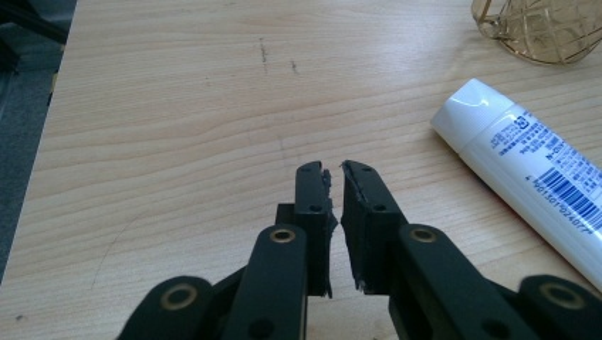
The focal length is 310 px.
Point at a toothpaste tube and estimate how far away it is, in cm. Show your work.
Location: (533, 176)
Opposite edges: (513, 207), (571, 147)
Size in pixels = √((571 - 513)² + (207 - 147)²) = 83 px
Physical size ≈ 3.9 cm
Depth = focal length × physical size / size in pixels = 310 × 3.9 / 83 = 14.6 cm
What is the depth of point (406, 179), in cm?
18.1
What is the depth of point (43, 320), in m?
0.141
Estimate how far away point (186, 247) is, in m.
0.159
